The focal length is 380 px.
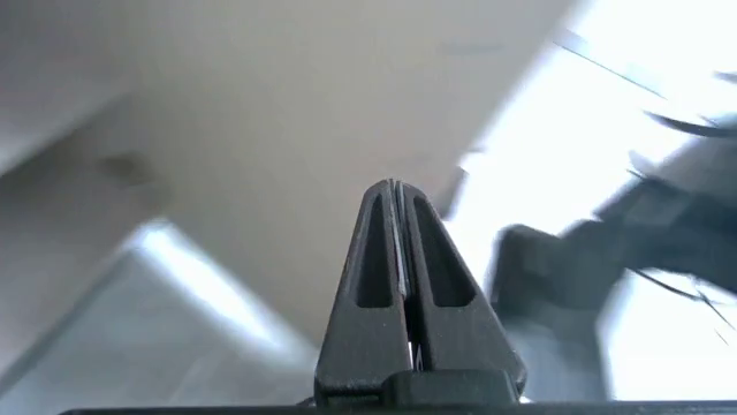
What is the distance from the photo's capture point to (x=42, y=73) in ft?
1.42

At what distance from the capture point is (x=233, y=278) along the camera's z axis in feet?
2.56

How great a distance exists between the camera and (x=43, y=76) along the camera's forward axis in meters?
0.43

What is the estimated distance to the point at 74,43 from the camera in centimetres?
46.1

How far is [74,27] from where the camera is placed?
1.495ft

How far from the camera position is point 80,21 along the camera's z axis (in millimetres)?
450

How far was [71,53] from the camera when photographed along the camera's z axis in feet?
1.51

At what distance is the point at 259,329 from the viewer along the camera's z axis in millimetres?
777
